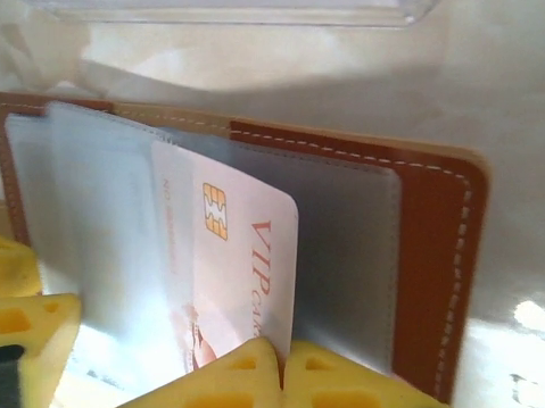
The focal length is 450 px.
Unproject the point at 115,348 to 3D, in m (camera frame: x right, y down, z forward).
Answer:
(-0.054, 0.050, 0.155)

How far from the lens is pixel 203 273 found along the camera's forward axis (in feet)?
0.376

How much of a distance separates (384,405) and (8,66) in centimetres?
15.2

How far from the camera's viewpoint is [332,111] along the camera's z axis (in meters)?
0.100

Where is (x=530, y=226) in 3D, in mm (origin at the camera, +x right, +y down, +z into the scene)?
(52, 5, 88)

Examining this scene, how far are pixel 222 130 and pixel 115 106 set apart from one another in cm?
3.9

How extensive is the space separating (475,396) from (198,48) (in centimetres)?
10.8

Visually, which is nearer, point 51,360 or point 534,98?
point 534,98

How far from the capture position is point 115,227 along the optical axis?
0.437 ft

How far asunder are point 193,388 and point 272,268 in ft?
0.094

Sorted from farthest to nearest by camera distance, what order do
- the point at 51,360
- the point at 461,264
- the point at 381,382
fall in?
the point at 51,360, the point at 461,264, the point at 381,382

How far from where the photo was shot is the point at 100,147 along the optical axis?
12.5 centimetres

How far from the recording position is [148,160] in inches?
4.62

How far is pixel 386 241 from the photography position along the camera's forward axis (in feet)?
0.318

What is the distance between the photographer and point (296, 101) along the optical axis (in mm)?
103

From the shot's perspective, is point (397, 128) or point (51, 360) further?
point (51, 360)

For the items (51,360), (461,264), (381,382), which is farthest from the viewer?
(51,360)

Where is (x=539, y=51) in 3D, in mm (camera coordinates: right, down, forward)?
(48, -27, 78)

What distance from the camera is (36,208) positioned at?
0.154 metres

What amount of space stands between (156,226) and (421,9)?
84 mm

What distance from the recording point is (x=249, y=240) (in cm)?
9.6
